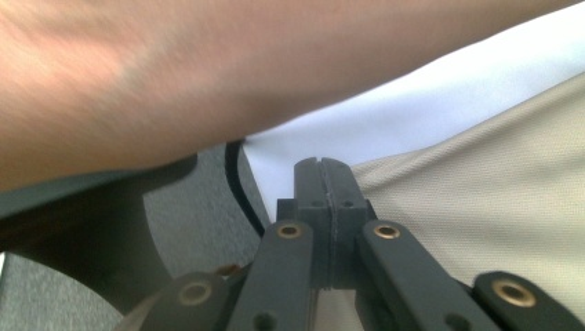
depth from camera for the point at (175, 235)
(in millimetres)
Approx. 1062 millimetres.
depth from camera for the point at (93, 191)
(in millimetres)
Approx. 172 millimetres.
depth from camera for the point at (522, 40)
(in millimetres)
Approx. 261 millimetres.
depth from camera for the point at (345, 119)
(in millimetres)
Approx. 242 millimetres.
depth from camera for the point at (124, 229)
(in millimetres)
Approx. 239 millimetres.
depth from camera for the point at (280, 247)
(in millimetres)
Approx. 65 millimetres.
